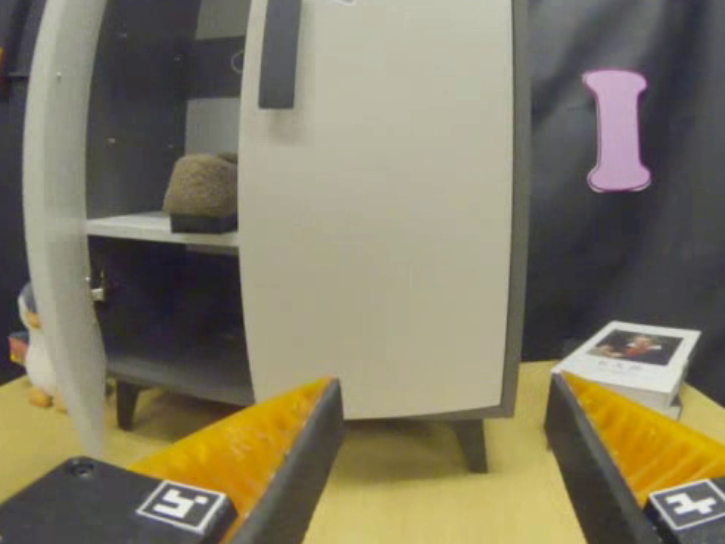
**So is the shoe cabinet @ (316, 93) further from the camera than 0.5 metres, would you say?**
No

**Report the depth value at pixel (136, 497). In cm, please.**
8.0 centimetres, roughly.

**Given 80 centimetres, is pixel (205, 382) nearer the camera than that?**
Yes

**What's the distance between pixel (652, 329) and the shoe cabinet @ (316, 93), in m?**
roughly 0.677 metres

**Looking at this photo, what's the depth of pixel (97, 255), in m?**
It's roughly 0.527 metres from the lens.

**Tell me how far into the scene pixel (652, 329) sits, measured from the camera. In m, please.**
Looks like 0.688 metres.

